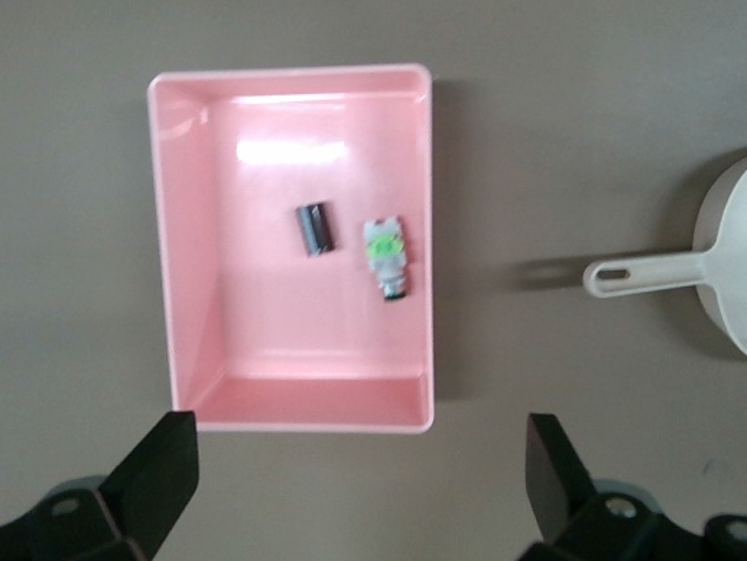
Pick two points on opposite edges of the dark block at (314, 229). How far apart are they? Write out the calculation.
Physical size ≈ 5.2 cm
Edge pixels: (308, 204), (321, 253)
Size in the image = √((321 − 308)² + (253 − 204)²) = 51 px
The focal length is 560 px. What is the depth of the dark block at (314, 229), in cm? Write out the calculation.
Distance from the camera = focal length × physical size ÷ size in the image = 560 × 5.2 ÷ 51 = 57.1 cm
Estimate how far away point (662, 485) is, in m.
0.60
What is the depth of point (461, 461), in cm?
61.1
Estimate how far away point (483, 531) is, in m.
0.62
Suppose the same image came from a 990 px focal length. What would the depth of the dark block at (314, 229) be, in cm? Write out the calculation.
Distance from the camera = focal length × physical size ÷ size in the image = 990 × 5.2 ÷ 51 = 100.9 cm
